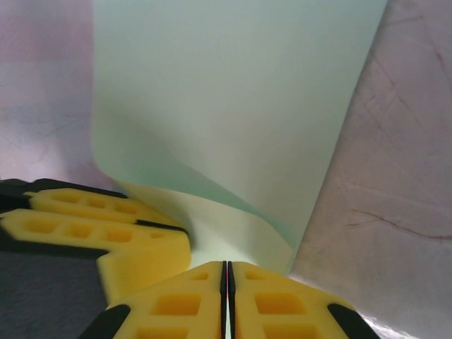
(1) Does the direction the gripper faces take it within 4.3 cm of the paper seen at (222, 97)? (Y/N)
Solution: N.
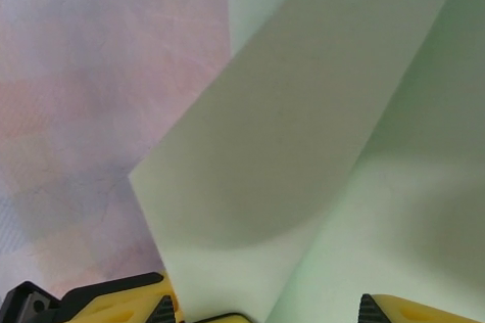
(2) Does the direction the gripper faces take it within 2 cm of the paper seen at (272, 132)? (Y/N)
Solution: N.
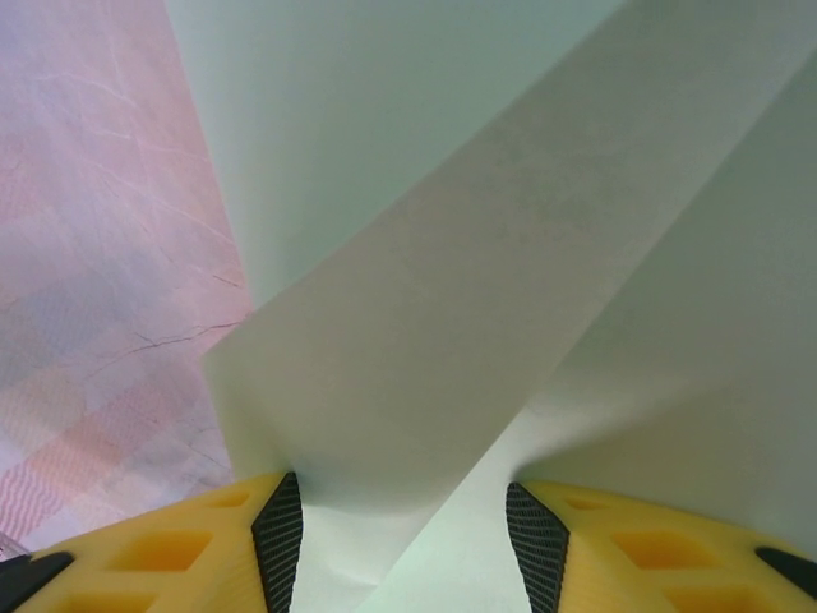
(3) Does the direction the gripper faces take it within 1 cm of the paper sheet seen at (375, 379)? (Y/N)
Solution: N.
